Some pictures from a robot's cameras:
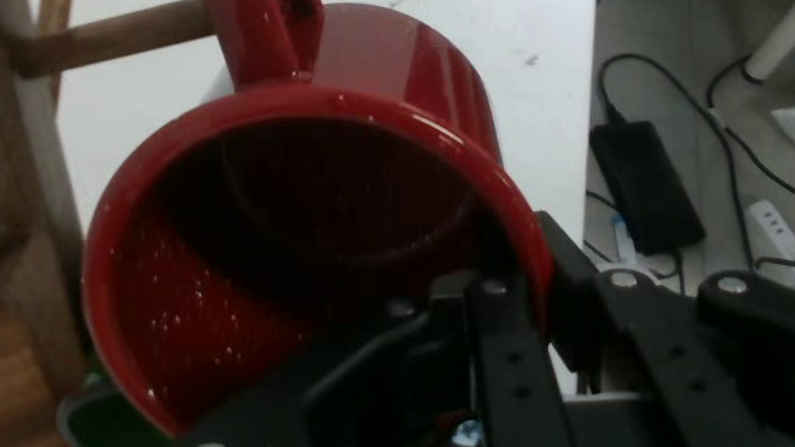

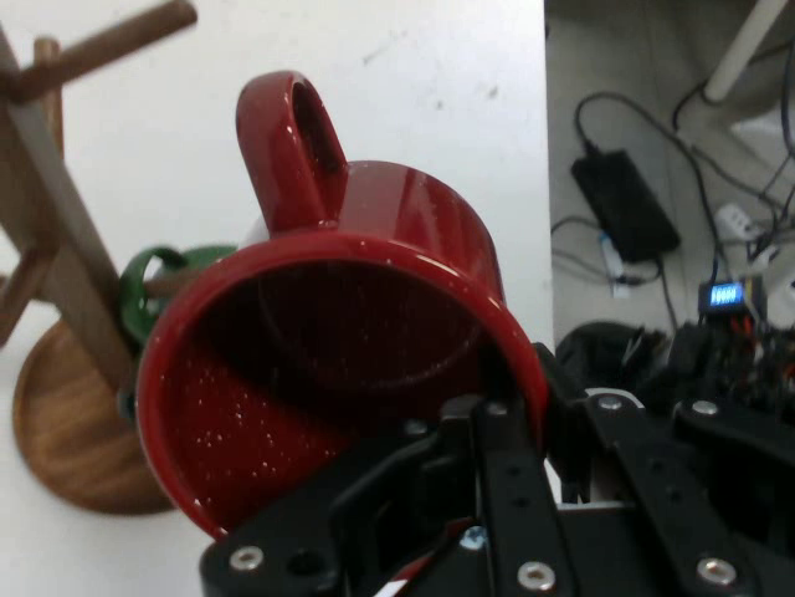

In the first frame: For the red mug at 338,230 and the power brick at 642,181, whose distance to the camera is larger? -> The power brick sits farther back.
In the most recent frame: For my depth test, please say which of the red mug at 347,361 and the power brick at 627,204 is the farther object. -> My answer is the power brick.
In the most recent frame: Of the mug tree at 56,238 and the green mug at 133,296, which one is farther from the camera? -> The green mug is more distant.
